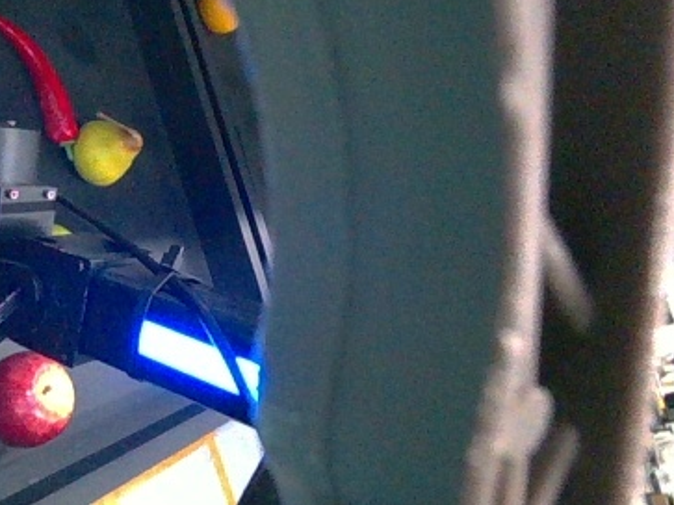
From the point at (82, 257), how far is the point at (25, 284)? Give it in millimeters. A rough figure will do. 42mm
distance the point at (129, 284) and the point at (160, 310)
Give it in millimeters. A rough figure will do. 22mm
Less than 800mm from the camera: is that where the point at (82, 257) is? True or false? true
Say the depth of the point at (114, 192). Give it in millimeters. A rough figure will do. 828mm
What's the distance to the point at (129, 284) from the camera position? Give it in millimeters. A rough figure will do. 364mm
